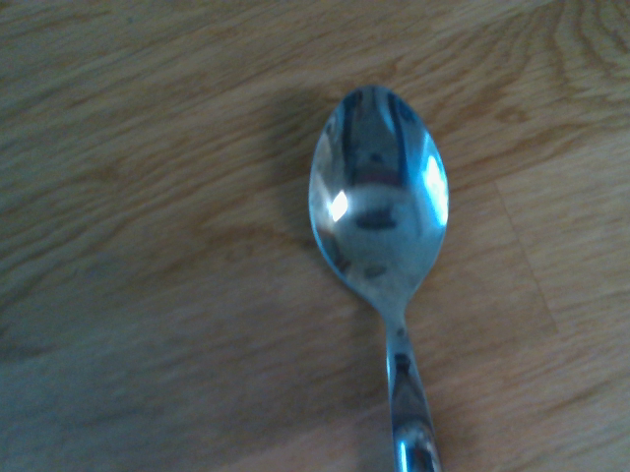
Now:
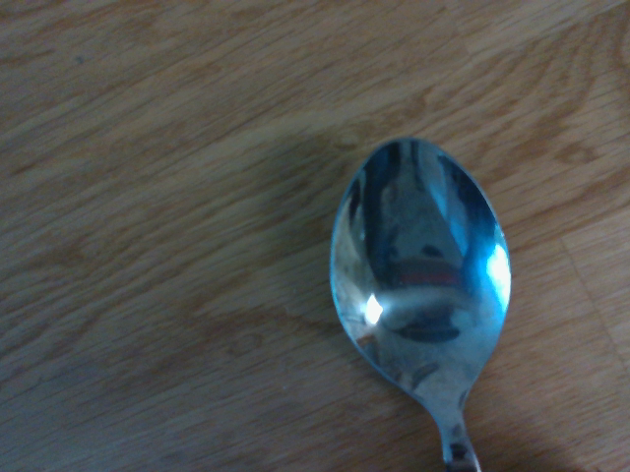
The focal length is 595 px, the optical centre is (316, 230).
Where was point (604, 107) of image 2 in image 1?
[541, 81]
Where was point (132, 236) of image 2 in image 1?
[157, 161]
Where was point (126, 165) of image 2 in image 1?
[156, 106]
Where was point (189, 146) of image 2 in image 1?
[206, 93]
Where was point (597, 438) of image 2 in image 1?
[511, 340]
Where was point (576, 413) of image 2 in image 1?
[496, 320]
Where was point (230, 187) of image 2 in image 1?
[237, 128]
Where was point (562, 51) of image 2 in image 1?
[511, 34]
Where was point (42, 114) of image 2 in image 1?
[93, 62]
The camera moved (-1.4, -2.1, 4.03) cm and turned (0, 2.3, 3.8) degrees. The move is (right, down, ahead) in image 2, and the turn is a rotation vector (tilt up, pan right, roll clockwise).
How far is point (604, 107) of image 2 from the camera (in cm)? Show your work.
Match in image 1: (541, 81)
Lens distortion: small
With the camera's turn undone = (541, 81) rotated by (0, -2.3, -3.8) degrees = (504, 69)
Parallax in x = 504 − 604 = -100 px
Pixels from centre = 504 − 316 = 188 px
Depth = (focal length × move right − pixels from centre × move ahead) / parallax = (595 × (-1.4) − 188 × 4.03) / (-100) = (-833 − 757.64) / (-100) = -1590.64 / (-100) = 15.9 cm
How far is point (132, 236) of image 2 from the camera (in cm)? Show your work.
Match in image 1: (157, 161)
Lens distortion: small
With the camera's turn undone = (157, 161) rotated by (0, -2.3, -3.8) degrees = (127, 172)
Parallax in y = 172 − 236 = -64 px
Pixels from centre = 172 − 230 = -58 px
Depth = (focal length × move down − pixels from centre × move ahead) / parallax = (595 × (-2.1) − (-58) × 4.03) / (-64) = (-1249.5 − (-233.74)) / (-64) = -1015.76 / (-64) = 15.9 cm
